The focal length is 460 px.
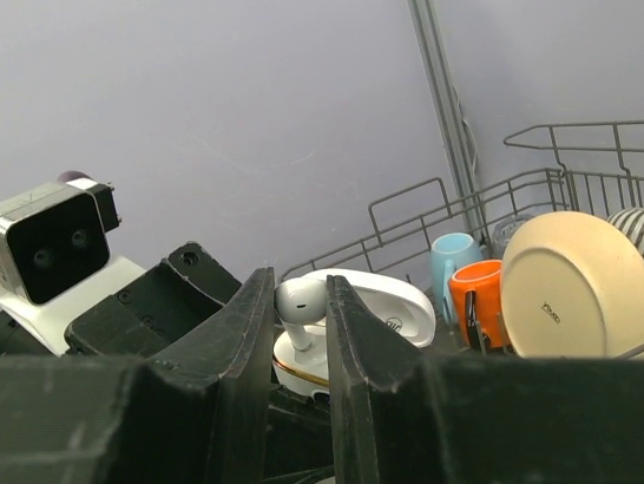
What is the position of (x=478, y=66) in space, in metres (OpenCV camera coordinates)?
(0.264, -0.297, 0.780)

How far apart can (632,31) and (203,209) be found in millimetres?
605

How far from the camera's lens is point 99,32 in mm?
561

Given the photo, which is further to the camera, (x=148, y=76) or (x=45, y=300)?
(x=148, y=76)

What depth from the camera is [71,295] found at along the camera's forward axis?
201mm

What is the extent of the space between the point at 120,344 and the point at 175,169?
49.8 cm

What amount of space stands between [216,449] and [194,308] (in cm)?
14.9

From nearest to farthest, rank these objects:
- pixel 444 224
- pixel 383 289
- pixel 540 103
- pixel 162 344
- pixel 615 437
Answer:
pixel 615 437, pixel 383 289, pixel 162 344, pixel 540 103, pixel 444 224

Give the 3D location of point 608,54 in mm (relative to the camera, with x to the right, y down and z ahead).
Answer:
(377, -247, 611)

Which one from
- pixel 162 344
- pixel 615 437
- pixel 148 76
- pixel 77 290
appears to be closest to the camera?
pixel 615 437

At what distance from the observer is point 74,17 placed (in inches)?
21.47

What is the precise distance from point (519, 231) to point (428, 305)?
38.1 centimetres

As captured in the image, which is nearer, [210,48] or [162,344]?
[162,344]

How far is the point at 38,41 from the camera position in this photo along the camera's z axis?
1.745ft

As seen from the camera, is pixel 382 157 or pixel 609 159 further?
pixel 382 157

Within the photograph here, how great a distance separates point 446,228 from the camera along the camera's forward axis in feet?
2.96

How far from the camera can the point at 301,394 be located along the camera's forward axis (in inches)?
6.33

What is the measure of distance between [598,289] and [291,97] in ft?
1.63

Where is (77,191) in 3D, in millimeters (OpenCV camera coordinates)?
(-107, -22, 197)

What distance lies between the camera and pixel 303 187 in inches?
29.16

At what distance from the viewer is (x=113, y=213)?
0.22 m

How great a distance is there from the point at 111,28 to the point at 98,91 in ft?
0.26

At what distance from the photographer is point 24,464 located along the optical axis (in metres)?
0.03
